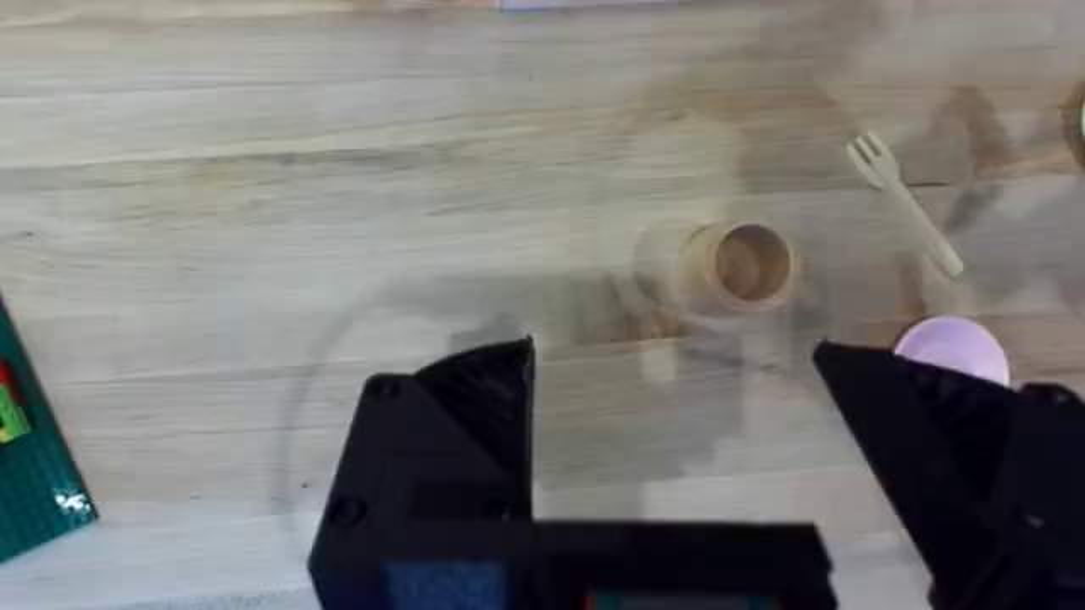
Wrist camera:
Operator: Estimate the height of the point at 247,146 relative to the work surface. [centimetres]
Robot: 0.0
